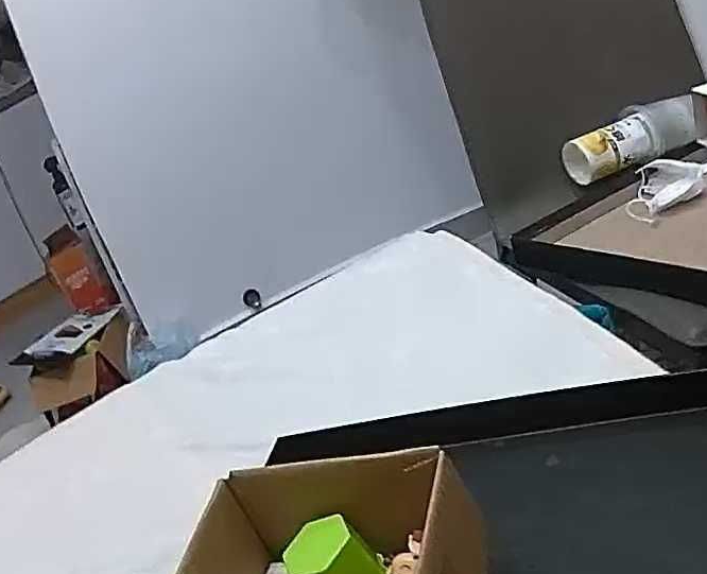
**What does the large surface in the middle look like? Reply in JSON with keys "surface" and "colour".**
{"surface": "flat, cloth-like covering", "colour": "white"}

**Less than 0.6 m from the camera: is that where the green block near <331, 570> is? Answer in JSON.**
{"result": true}

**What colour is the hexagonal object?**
Bright green.

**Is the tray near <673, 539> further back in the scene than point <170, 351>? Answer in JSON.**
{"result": false}

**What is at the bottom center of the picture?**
It is an open cardboard box with a few things inside.

